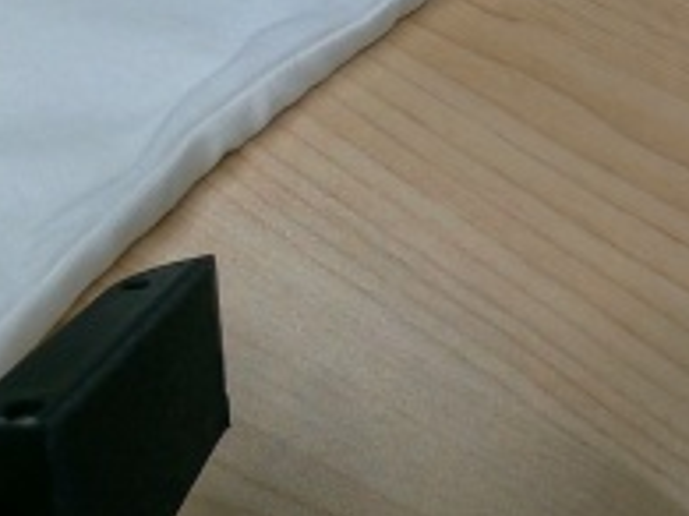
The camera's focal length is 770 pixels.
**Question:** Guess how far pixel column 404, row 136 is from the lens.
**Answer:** 15.3 centimeters.

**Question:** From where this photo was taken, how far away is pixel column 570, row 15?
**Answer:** 17.8 centimeters.

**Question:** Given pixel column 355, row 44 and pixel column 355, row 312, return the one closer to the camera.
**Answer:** Pixel column 355, row 312.

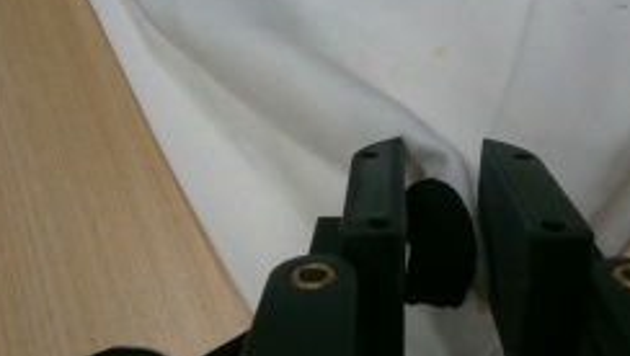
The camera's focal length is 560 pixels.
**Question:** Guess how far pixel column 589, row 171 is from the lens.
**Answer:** 10.2 centimeters.

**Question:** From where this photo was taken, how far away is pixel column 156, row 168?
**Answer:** 16.2 centimeters.

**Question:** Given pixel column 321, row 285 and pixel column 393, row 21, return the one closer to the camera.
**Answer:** Pixel column 321, row 285.

